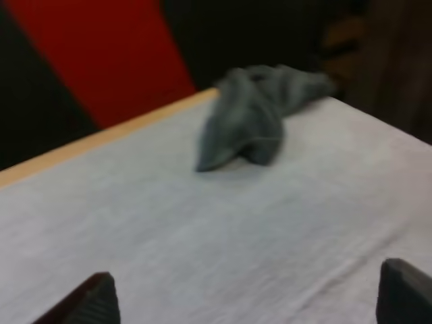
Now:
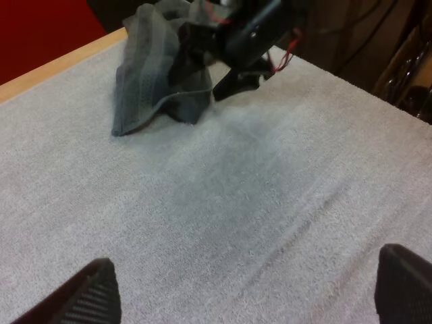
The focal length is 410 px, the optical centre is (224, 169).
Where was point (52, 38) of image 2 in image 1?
[155, 95]
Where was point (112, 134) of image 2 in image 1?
[195, 170]
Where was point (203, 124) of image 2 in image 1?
[274, 167]
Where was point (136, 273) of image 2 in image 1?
[203, 285]
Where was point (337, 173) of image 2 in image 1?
[399, 217]
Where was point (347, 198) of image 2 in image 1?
[407, 241]
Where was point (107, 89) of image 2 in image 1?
[195, 134]
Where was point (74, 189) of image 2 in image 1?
[160, 211]
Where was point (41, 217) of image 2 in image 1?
[131, 231]
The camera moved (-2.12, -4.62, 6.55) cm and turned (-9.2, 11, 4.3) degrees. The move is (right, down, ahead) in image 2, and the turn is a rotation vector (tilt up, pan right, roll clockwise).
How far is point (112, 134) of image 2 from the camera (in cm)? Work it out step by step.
In image 1: (195, 170)
Lens distortion: small
With the camera's turn undone = (195, 170) rotated by (9.2, -11, -4.3) degrees = (110, 108)
Shift in y = 108 - 134 = -26 px
Pixels from centre = 108 - 169 = -61 px
Depth = (focal length * move down - pixels from centre * move ahead) / shift = (410 * (-4.62) - (-61) * 6.55) / (-26) = (-1894.2 - (-399.55)) / (-26) = -1494.65 / (-26) = 57.5 cm
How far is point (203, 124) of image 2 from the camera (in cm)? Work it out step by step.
In image 1: (274, 167)
Lens distortion: small
With the camera's turn undone = (274, 167) rotated by (9.2, -11, -4.3) degrees = (192, 100)
Shift in y = 100 - 124 = -24 px
Pixels from centre = 100 - 169 = -69 px
Depth = (focal length * move down - pixels from centre * move ahead) / shift = (410 * (-4.62) - (-69) * 6.55) / (-24) = (-1894.2 - (-451.95)) / (-24) = -1442.25 / (-24) = 60.1 cm
